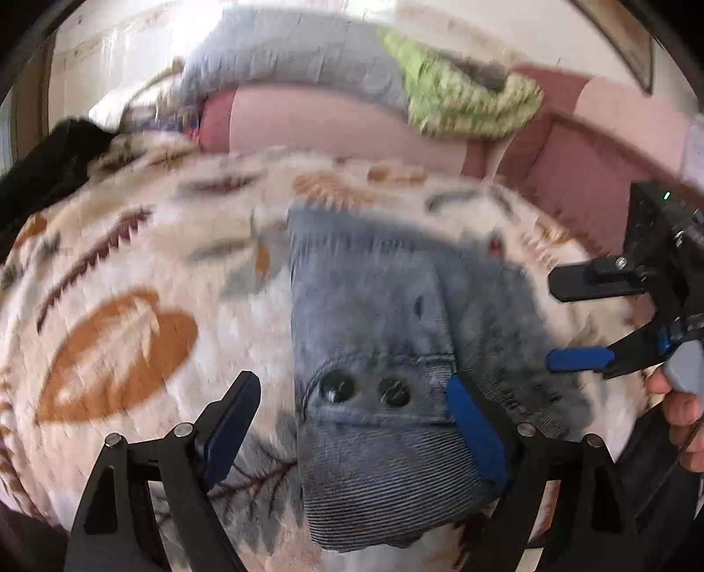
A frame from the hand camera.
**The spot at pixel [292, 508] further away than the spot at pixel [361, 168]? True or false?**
false

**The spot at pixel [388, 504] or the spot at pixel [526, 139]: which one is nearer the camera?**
spot at pixel [388, 504]

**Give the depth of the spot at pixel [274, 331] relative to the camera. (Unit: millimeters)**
181

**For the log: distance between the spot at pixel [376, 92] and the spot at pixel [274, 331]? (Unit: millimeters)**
623

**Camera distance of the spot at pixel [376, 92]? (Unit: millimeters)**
501

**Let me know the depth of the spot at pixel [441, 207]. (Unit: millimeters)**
407

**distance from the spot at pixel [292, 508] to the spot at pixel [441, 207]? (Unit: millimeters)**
436

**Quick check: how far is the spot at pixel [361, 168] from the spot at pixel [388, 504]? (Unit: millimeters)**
532

